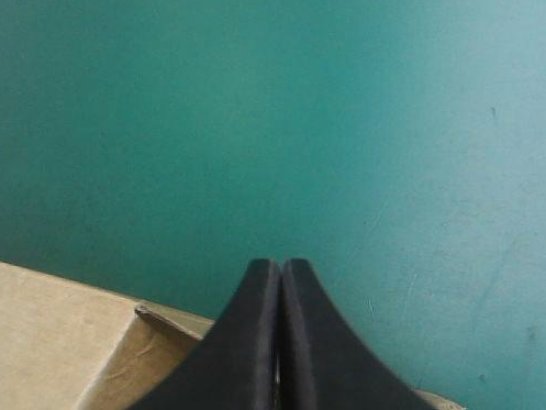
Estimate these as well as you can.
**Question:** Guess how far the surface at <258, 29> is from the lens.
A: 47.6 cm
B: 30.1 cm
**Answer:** A

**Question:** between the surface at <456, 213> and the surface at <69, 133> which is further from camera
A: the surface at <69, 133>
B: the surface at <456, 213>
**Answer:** A

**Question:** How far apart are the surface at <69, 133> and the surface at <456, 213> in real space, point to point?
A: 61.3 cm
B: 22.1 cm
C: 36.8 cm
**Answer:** C

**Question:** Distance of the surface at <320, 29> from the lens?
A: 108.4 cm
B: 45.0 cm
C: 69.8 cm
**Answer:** B

